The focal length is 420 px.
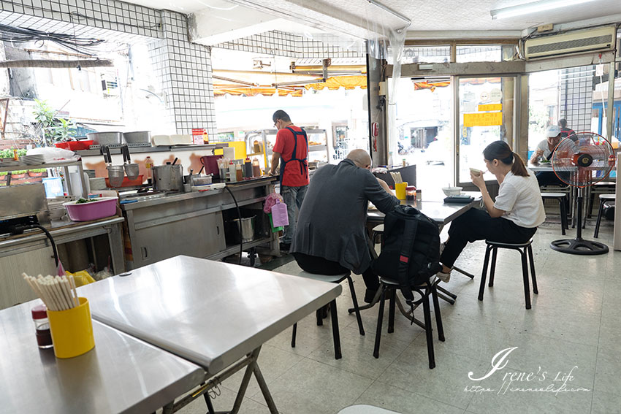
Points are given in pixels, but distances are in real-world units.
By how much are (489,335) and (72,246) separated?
3279 millimetres

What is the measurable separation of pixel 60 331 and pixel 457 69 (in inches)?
280

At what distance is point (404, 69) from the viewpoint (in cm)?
688

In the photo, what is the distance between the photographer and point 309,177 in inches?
209

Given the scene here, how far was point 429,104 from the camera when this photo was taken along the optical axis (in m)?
13.0

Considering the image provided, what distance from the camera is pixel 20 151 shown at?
4.30 m

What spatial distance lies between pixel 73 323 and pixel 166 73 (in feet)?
16.0

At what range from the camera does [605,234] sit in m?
5.44

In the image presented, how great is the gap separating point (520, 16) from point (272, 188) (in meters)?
4.58

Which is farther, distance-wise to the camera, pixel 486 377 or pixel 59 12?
pixel 59 12

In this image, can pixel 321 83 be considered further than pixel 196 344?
Yes

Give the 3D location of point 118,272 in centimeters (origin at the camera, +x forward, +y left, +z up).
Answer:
(343, 157, -54)

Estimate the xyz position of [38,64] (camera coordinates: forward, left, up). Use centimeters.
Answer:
(509, 331, 173)

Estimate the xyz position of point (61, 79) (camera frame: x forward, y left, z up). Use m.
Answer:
(5.56, 3.32, 1.69)

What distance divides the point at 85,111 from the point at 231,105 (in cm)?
491

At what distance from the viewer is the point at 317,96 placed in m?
11.6

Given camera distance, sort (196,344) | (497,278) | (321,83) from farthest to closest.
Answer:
(321,83) > (497,278) > (196,344)

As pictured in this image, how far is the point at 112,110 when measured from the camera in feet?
20.0

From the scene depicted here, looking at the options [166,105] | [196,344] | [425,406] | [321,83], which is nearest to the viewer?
[196,344]

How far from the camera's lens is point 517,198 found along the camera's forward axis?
338 centimetres

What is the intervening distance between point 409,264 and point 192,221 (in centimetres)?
237

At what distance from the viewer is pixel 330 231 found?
9.11ft

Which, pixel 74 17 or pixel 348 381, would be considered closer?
pixel 348 381
